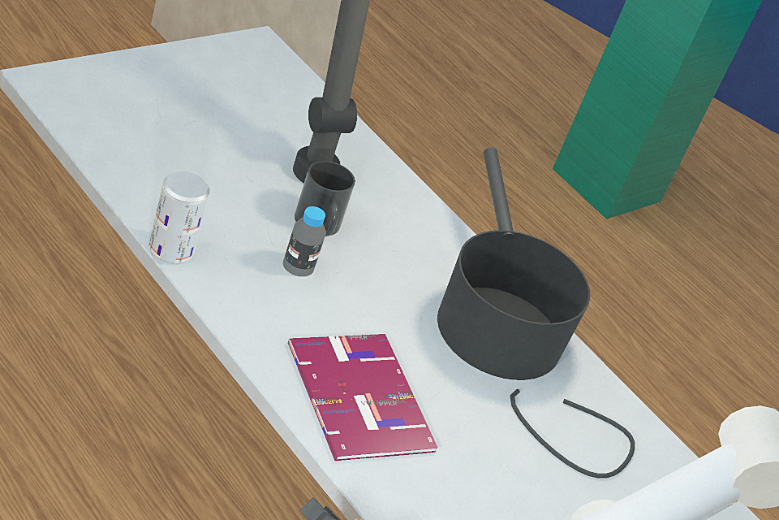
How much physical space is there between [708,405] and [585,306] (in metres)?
1.300

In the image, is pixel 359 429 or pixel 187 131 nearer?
pixel 359 429

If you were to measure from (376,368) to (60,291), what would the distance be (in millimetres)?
1161

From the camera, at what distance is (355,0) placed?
2184 millimetres

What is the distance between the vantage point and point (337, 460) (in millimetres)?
1917

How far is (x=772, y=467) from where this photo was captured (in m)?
1.630

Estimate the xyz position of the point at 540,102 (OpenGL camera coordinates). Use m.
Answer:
(0.416, 0.434, -4.093)

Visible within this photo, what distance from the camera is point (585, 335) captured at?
11.080 feet

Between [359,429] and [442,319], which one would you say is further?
[442,319]

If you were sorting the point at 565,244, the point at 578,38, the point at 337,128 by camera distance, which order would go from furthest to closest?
the point at 578,38 → the point at 565,244 → the point at 337,128

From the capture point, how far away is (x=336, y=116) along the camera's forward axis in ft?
7.445

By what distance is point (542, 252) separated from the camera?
2.216 metres

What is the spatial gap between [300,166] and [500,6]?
2258mm

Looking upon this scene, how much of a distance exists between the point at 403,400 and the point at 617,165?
179.8 cm

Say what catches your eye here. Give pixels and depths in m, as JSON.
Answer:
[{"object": "book", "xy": [361, 396], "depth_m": 2.005}, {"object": "mug", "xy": [327, 193], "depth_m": 2.204}]

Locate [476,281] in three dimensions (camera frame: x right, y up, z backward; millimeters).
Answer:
(133, -33, -2252)

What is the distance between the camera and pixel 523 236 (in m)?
2.209

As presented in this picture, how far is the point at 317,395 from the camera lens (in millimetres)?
1984
